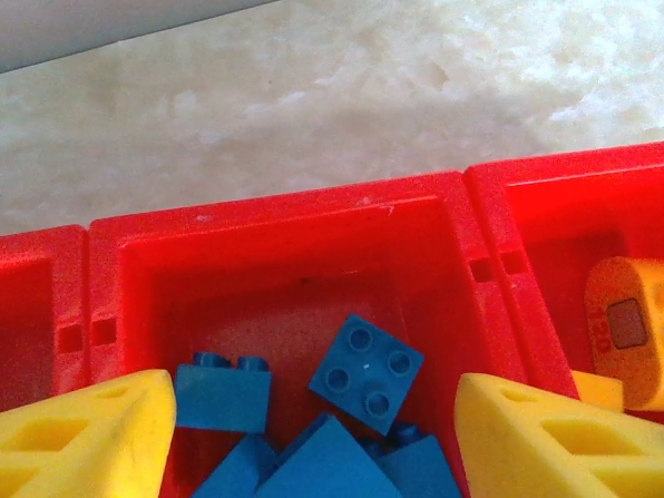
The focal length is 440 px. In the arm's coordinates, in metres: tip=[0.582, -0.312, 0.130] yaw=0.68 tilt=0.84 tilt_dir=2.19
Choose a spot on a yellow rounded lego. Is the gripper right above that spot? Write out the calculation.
Yellow rounded lego: pixel (628, 291)
Going straight down, the gripper lands at: (298, 403)
Offset right in the image ≈ 0.135 m
Offset up in the image ≈ 0.043 m
Image right, in the arm's axes = (cos(yaw), sin(yaw)) = (cos(0.68), sin(0.68)) = (0.778, 0.629)
Image up, in the arm's axes = (-sin(yaw), cos(yaw)) = (-0.629, 0.778)
Move = offset right × image right + offset up × image up = 0.135 × (0.778, 0.629) + 0.043 × (-0.629, 0.778) = (0.078, 0.118) m
Goal = tip + move = (0.582, -0.312) + (0.078, 0.118) = (0.660, -0.194) m
Length of the move = √(0.078² + 0.118²) = 0.141 m
Lined up (within 0.02 m)? 0.141 ≥ 0.02, so no
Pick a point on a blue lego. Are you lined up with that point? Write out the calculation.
Blue lego: pixel (367, 372)
Going straight down, the gripper lands at: (298, 403)
Offset right in the image ≈ 0.023 m
Offset up in the image ≈ 0.010 m
Image right, in the arm's axes = (cos(yaw), sin(yaw)) = (cos(0.68), sin(0.68)) = (0.778, 0.629)
Image up, in the arm's axes = (-sin(yaw), cos(yaw)) = (-0.629, 0.778)
Move = offset right × image right + offset up × image up = 0.023 × (0.778, 0.629) + 0.010 × (-0.629, 0.778) = (0.012, 0.022) m
Goal = tip + move = (0.582, -0.312) + (0.012, 0.022) = (0.594, -0.290) m
Length of the move = √(0.012² + 0.022²) = 0.025 m
Lined up (within 0.02 m)? 0.025 ≥ 0.02, so no
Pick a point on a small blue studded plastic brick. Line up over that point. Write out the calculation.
Small blue studded plastic brick: pixel (250, 461)
Going straight down, the gripper lands at: (298, 403)
Offset right in the image ≈ -0.017 m
Offset up in the image ≈ -0.020 m
Image right, in the arm's axes = (cos(yaw), sin(yaw)) = (cos(0.68), sin(0.68)) = (0.778, 0.629)
Image up, in the arm's axes = (-sin(yaw), cos(yaw)) = (-0.629, 0.778)
Move = offset right × image right + offset up × image up = -0.017 × (0.778, 0.629) + (-0.020) × (-0.629, 0.778) = (-0.001, -0.026) m
Goal = tip + move = (0.582, -0.312) + (-0.001, -0.026) = (0.581, -0.338) m
Length of the move = √((-0.001)² + (-0.026)²) = 0.026 m
Lined up to begin with (within 0.02 m)? 0.026 ≥ 0.02, so no
